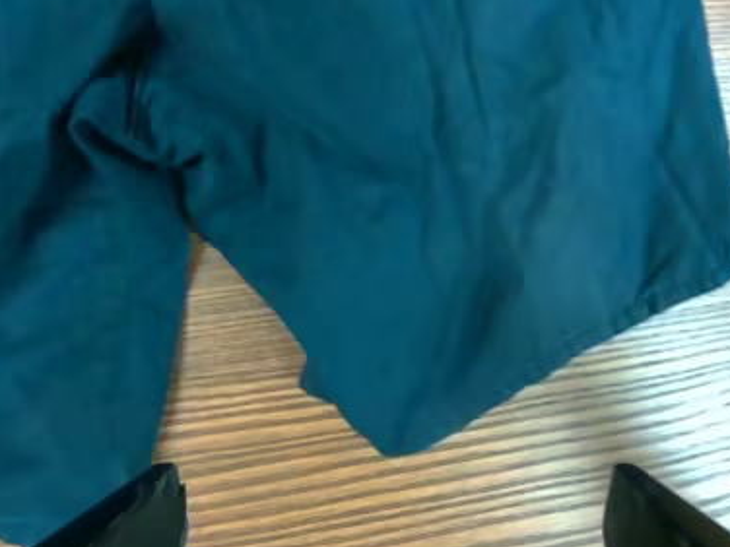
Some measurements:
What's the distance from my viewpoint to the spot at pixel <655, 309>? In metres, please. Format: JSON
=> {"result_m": 0.316}
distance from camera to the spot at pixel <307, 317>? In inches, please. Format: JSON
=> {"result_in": 11.5}
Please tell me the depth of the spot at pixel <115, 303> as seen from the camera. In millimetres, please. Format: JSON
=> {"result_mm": 279}
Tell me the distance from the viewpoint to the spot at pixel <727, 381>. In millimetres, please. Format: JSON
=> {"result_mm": 332}
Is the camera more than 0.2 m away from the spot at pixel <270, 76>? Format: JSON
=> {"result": true}
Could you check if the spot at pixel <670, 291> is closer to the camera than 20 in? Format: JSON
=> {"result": true}
